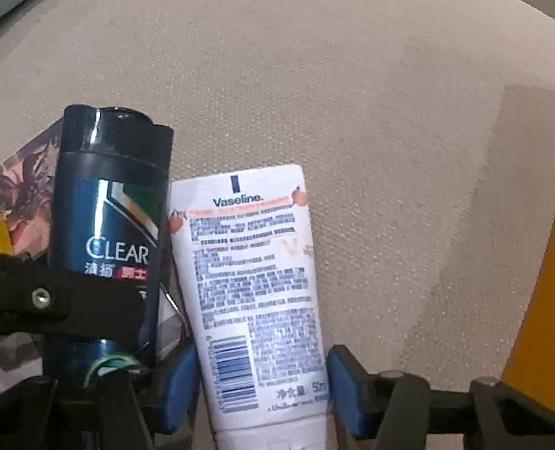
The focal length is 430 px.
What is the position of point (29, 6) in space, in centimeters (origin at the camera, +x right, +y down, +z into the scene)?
(-19.9, -18.1, 28.1)

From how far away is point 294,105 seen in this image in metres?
0.225

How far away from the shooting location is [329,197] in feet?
0.666

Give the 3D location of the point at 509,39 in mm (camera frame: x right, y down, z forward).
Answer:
(160, -131, 254)

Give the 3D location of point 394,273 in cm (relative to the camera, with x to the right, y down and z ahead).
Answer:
(5.2, 2.1, 18.8)

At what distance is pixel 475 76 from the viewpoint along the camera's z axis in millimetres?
236

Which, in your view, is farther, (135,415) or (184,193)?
(184,193)

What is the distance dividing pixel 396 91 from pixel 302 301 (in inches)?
5.95

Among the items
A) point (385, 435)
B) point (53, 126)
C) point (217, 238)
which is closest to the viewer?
point (385, 435)

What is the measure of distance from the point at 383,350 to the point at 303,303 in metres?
0.064

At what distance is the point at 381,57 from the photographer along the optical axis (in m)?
0.241

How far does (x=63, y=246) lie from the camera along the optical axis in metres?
0.116

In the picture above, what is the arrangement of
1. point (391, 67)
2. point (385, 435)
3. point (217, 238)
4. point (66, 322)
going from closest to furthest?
point (385, 435)
point (66, 322)
point (217, 238)
point (391, 67)

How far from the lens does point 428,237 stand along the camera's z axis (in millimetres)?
194

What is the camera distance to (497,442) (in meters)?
0.060

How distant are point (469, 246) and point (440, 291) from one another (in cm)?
2.8

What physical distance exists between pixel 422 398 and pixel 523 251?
5.66 inches

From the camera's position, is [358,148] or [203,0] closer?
[358,148]

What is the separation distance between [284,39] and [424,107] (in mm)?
92

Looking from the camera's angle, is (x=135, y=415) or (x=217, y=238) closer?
(x=135, y=415)

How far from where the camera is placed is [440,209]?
200 mm

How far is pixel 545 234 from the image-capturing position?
19.4cm

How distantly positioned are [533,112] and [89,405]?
0.264 meters
